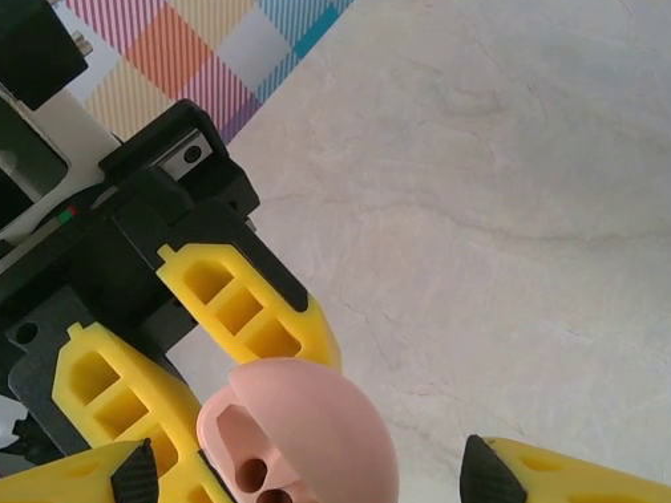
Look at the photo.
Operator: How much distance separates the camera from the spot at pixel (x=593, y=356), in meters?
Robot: 0.368 meters
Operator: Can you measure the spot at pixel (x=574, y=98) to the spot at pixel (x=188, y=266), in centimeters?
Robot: 44.4 centimeters
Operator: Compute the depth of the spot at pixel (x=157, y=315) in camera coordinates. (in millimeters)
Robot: 166 millimeters
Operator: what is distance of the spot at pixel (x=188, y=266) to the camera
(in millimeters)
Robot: 128 millimeters
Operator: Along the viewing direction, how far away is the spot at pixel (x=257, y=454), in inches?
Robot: 4.6 inches
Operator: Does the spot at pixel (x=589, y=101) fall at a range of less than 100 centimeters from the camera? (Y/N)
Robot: Y
